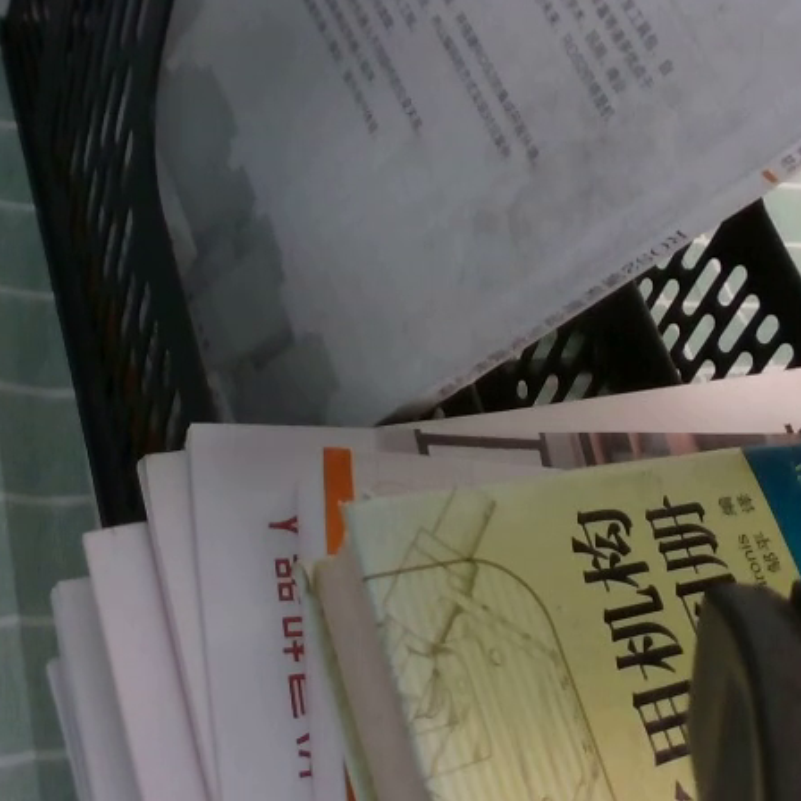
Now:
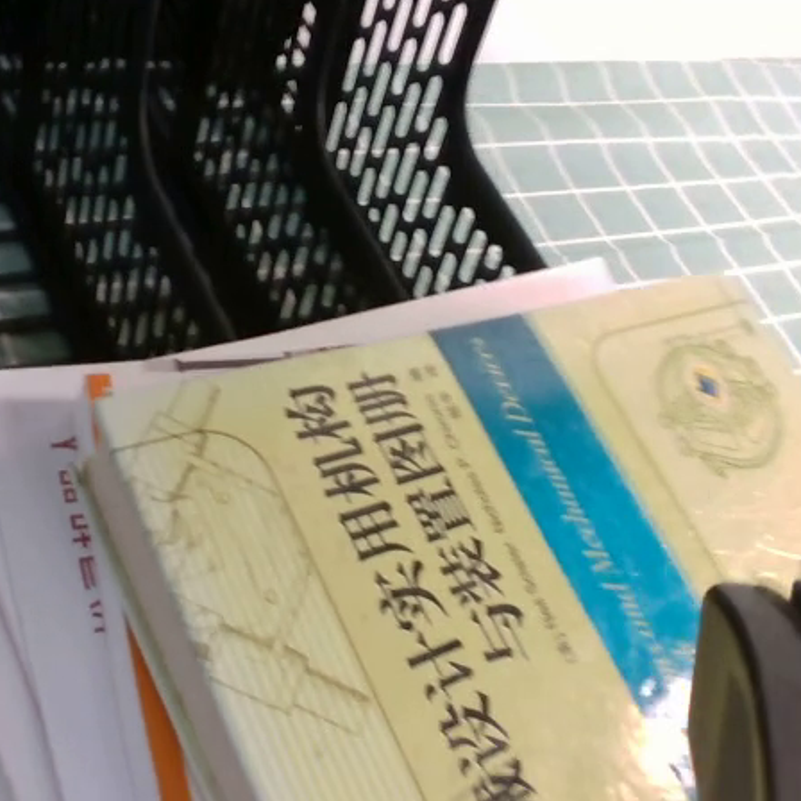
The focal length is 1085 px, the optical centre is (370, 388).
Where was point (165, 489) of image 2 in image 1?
[425, 637]
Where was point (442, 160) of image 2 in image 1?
hidden
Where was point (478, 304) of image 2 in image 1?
[769, 400]
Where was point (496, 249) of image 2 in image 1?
[768, 320]
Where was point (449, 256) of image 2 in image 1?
[705, 319]
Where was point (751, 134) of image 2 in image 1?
out of view
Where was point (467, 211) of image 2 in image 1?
[737, 270]
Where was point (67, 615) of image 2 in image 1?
[269, 751]
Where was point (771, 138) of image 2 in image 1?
out of view
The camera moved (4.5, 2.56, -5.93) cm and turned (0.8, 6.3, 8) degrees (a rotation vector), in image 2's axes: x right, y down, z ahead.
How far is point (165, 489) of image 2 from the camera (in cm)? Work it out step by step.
Match in image 1: (425, 637)
Lens distortion: small
Without the rotation = (425, 637) rotated by (-0.8, -6.3, -8) degrees = (341, 651)
Parallax in x = 341 - 165 = 176 px
Pixels from centre = 341 - 370 = -29 px
Depth = (focal length * move right - pixels from centre * move ahead) / parallax = (1085 * 4.5 - (-29) * (-5.93)) / 176 = (4882.5 - 171.97) / 176 = 4710.53 / 176 = 26.8 cm
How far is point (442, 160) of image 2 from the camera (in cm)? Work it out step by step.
Match in image 1: hidden, so can't triangulate
Depth: about 52.0 cm
